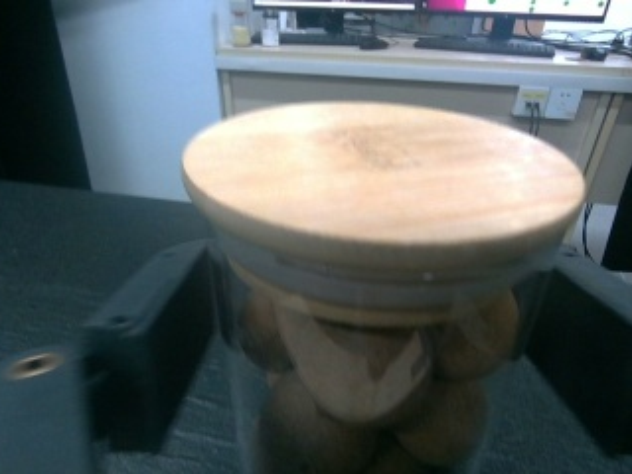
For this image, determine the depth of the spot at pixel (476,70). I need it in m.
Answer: About 1.213 m
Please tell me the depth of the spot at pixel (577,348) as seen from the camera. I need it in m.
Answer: About 0.078 m
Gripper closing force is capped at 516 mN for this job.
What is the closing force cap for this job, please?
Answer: 516 mN
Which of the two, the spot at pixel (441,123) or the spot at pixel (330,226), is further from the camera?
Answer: The spot at pixel (441,123)
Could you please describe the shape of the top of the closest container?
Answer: It is round and flat, like a disc.
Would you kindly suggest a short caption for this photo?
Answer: Clear jar between dark gripper jaws
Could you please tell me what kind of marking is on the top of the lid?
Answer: A faint, darker wood-grain patch
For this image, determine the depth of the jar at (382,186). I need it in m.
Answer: About 0.068 m
